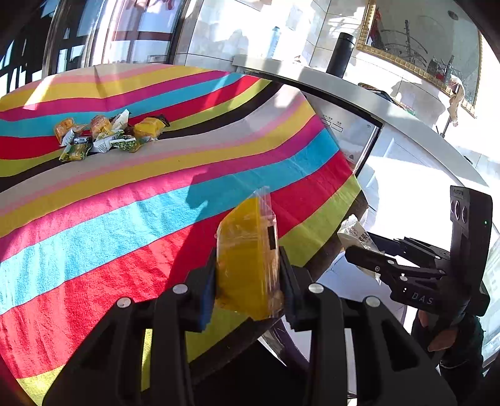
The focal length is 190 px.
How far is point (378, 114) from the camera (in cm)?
38.1
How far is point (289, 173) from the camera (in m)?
0.369
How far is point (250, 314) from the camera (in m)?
0.088
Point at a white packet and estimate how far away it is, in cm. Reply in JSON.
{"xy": [351, 233], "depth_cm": 18.9}
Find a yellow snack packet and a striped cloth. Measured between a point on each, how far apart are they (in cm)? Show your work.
Yellow snack packet: pixel (247, 234), depth ≈ 10.3 cm
Striped cloth: pixel (101, 229), depth ≈ 15.7 cm
Offset across the image ≈ 15.4 cm
Depth offset = 15.7 - 10.3 = 5.4 cm
Distance = √(offset across the image² + depth offset²) = √(15.4² + 5.4²) = 16.3 cm
